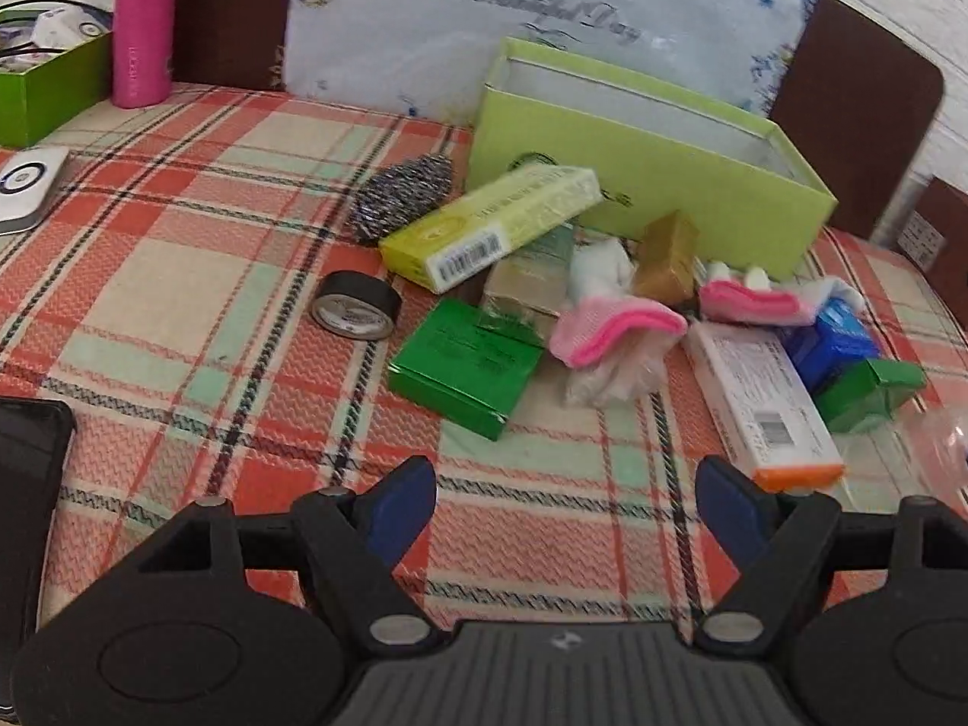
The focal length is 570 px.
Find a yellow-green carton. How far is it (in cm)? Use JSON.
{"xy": [478, 229], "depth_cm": 28.9}
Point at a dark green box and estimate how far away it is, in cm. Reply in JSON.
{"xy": [469, 374], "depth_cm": 25.9}
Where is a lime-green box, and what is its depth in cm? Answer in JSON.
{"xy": [663, 147], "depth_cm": 37.3}
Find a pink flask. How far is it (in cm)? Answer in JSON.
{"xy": [144, 13], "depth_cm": 34.5}
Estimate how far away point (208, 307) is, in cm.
25.6
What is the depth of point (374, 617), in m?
0.06
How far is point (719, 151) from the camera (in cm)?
53.3
